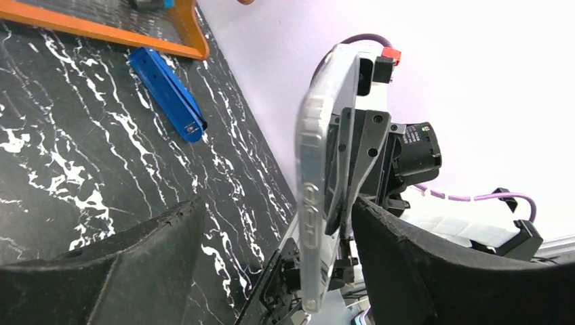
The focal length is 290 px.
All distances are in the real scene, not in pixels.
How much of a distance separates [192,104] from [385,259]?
1.436 ft

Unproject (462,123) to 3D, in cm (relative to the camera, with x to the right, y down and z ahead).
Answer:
(41.1, -9.5, 66.2)

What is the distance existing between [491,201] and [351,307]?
22.54 inches

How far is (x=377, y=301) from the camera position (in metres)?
0.108

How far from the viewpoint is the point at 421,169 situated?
32.9 cm

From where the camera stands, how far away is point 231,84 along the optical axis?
2.299 feet

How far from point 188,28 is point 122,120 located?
0.281 metres

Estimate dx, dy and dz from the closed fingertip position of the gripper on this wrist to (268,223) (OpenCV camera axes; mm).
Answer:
(-25, 104, 460)

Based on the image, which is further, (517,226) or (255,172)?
(255,172)

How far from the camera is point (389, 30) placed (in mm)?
651

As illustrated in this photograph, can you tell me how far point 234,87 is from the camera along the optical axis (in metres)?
0.705

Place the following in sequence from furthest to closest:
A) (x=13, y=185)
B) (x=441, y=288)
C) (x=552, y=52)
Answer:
(x=552, y=52) > (x=13, y=185) > (x=441, y=288)

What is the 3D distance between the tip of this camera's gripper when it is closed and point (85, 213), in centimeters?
23.7

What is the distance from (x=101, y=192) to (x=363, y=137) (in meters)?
0.273

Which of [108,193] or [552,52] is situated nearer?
[108,193]

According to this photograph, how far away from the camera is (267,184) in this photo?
2.211 feet

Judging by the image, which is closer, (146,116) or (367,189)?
(367,189)

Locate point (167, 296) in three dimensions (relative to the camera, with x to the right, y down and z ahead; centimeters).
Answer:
(-3.9, 4.4, 9.9)

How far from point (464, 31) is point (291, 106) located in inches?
16.19

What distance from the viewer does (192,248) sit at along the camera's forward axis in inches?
4.93

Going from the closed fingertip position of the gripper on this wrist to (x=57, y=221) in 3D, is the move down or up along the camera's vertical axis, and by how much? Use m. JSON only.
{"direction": "down", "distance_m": 0.033}

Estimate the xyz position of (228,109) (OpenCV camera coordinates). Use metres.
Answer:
(-0.117, -0.121, 0.634)

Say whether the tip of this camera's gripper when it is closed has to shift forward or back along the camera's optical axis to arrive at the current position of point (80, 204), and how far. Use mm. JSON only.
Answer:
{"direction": "forward", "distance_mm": 136}

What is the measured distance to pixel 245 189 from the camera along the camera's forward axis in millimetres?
577

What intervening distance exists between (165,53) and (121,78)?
0.453 feet

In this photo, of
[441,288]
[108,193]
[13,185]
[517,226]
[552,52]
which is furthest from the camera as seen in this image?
[552,52]

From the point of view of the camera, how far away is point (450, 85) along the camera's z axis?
2.126 feet
